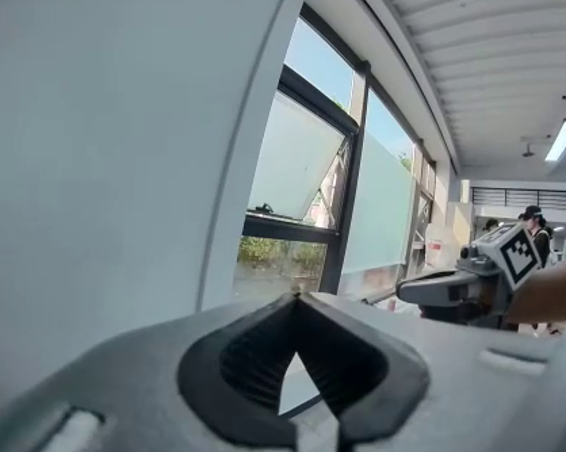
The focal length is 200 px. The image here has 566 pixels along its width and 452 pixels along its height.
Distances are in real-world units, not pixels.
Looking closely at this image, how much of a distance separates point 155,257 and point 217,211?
21.5 cm

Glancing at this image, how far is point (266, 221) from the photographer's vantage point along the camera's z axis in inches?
40.06

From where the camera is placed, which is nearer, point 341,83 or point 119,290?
point 119,290

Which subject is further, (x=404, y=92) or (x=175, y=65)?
(x=404, y=92)

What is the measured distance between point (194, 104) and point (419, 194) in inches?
113.03

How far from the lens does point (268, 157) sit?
3.554ft

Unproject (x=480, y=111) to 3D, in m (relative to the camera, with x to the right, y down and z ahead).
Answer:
(2.499, -1.368, 1.658)

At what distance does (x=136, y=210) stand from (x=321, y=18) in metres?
1.658

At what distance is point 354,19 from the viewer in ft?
3.042

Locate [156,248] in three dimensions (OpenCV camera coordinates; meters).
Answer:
(-0.338, 0.067, 0.508)

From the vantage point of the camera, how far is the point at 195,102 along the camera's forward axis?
1.597 feet

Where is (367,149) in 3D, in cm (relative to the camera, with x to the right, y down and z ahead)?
(71.6, -63.8, 155.2)

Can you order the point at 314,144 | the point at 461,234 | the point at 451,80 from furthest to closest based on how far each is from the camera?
the point at 461,234 → the point at 451,80 → the point at 314,144

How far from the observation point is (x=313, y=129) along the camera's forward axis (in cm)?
122.7

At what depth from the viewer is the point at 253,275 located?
1172 millimetres

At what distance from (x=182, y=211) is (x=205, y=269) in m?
0.186

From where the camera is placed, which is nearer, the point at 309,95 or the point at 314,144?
the point at 309,95

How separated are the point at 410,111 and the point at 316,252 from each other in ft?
6.315

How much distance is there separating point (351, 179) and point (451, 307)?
128.2 cm

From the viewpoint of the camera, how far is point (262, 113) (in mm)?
608

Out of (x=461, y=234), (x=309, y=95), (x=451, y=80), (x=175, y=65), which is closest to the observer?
(x=175, y=65)

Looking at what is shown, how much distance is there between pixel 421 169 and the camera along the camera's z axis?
2452 mm

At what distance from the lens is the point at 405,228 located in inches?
92.41
